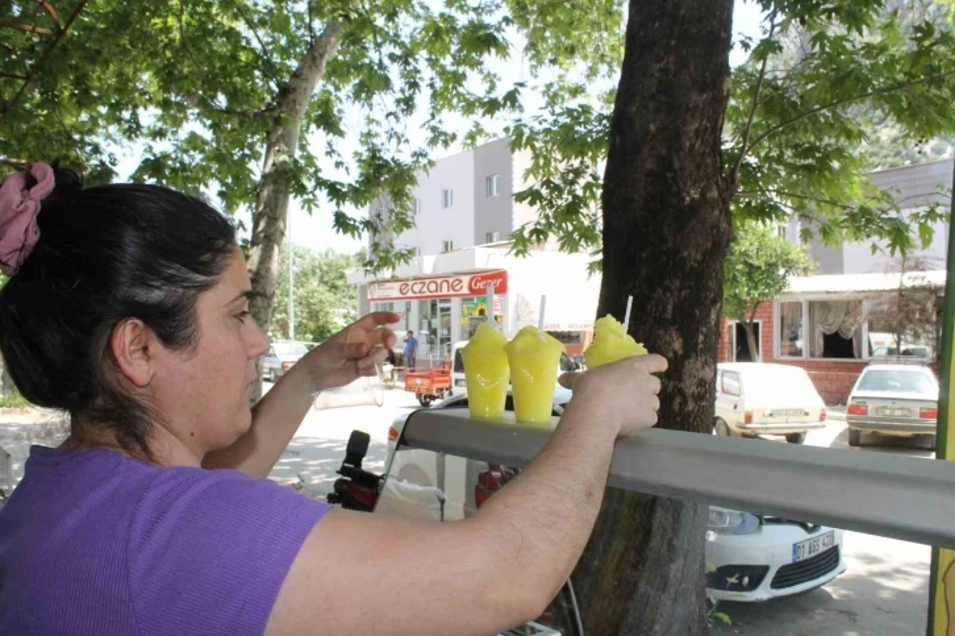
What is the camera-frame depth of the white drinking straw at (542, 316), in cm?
149.6
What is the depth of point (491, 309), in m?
1.700
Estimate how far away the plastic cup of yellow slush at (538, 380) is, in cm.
149.4
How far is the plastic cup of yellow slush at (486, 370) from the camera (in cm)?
161.6
